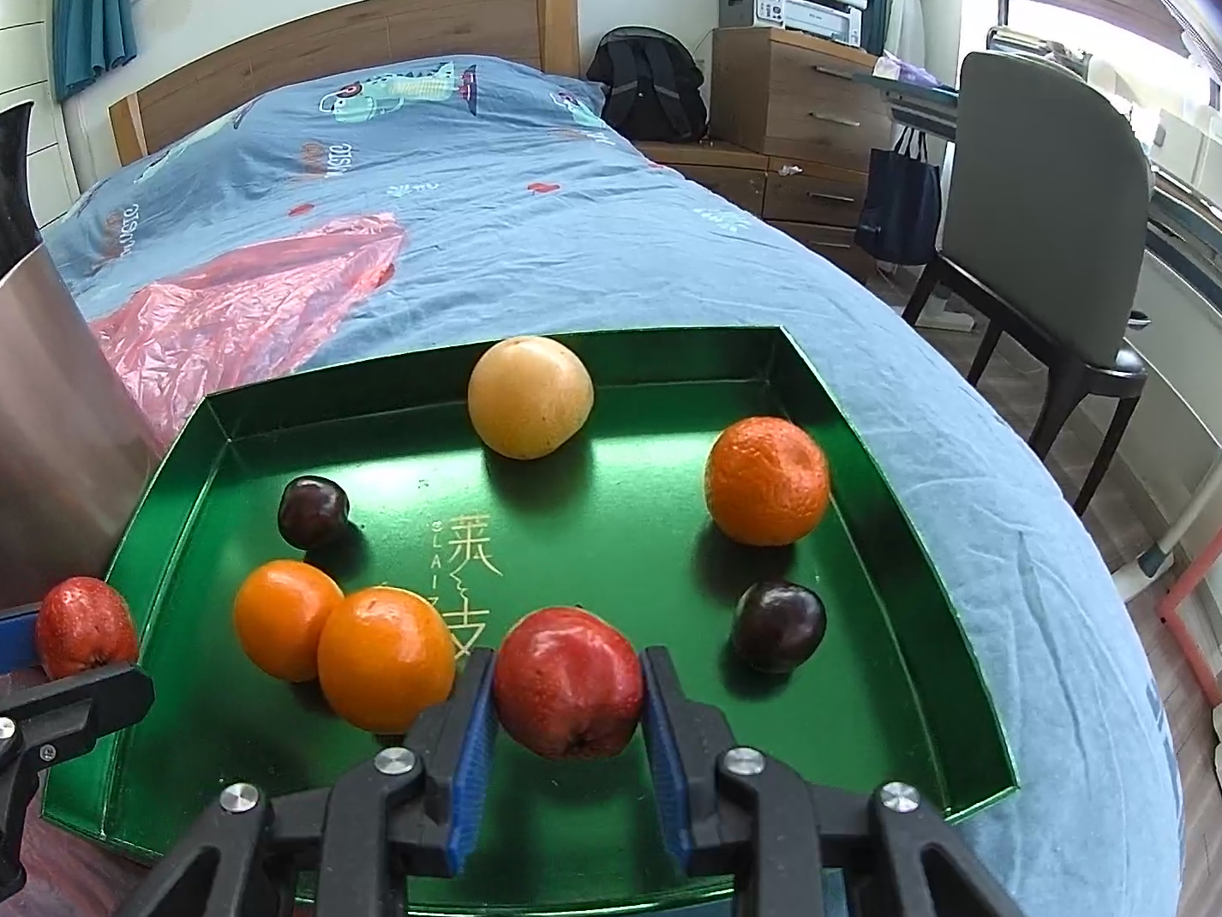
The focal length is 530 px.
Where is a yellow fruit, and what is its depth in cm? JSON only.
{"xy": [530, 396], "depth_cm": 19.5}
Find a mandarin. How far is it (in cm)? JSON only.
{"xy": [768, 482], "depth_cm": 15.8}
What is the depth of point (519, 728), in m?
0.101
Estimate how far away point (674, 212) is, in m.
0.464
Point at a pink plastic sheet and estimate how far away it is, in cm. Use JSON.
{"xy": [241, 302], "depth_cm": 35.6}
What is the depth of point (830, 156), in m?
1.145
